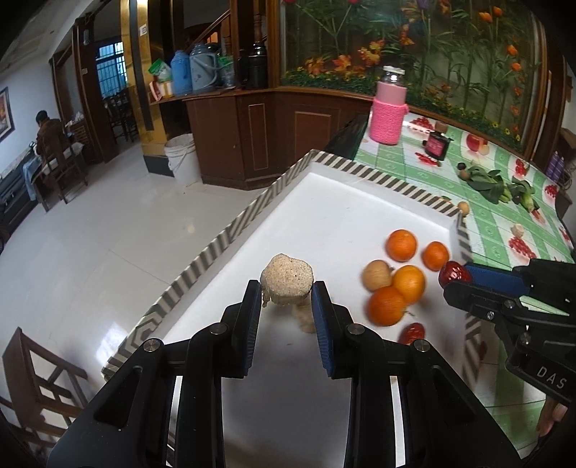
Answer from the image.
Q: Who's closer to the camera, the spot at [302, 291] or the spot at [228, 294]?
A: spot at [302, 291]
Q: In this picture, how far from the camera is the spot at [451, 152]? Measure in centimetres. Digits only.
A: 46.0
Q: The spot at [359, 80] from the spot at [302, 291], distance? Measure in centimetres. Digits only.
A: 135.5
